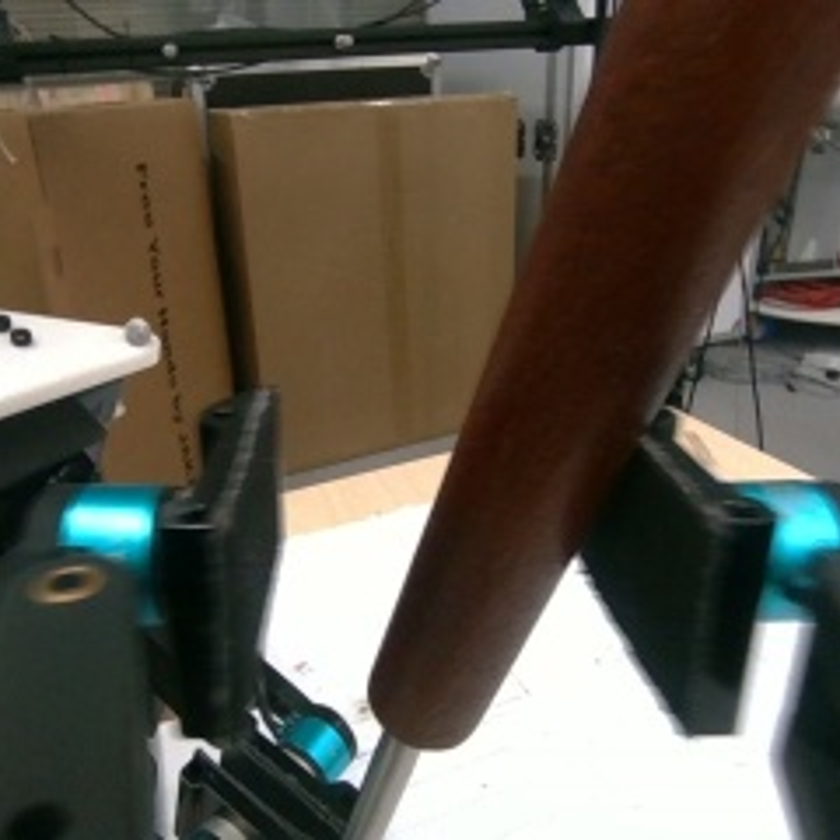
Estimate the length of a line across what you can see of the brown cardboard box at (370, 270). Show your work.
Physical span ≈ 89.4 cm
Edge pixels: (361, 102), (381, 448)
Span in pixels = √((381 - 361)² + (448 - 102)²) = 347 px
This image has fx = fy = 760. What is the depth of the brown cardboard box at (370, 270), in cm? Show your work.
Distance from the camera = focal length × physical span / span in pixels = 760 × 89.4 / 347 = 195.8 cm
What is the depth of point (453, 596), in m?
0.09
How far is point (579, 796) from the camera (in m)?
0.34
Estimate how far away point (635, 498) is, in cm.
8.5
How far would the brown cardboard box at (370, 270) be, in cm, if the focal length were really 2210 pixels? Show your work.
Distance from the camera = focal length × physical span / span in pixels = 2210 × 89.4 / 347 = 569.4 cm
